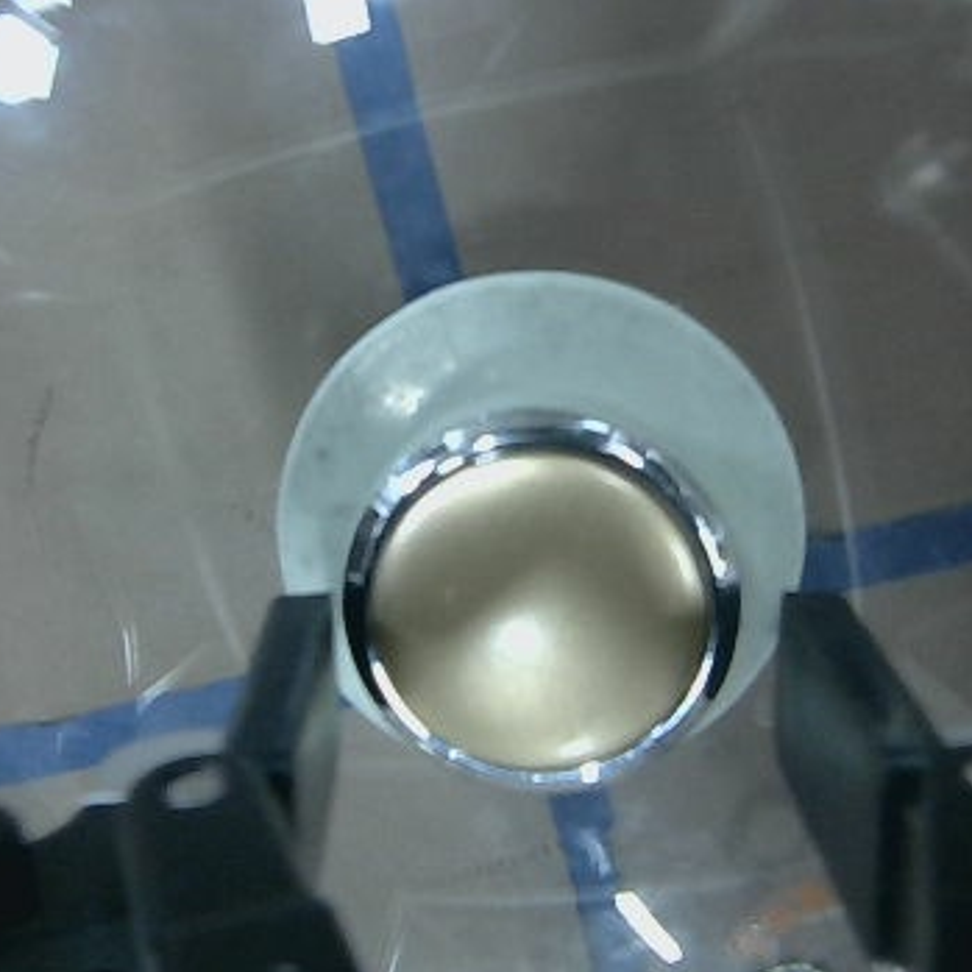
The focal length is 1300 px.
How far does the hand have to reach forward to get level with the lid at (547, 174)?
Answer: 2.0 inches
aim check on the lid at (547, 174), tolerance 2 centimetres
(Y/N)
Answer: N
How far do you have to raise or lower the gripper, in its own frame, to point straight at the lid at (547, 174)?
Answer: 2.2 inches up
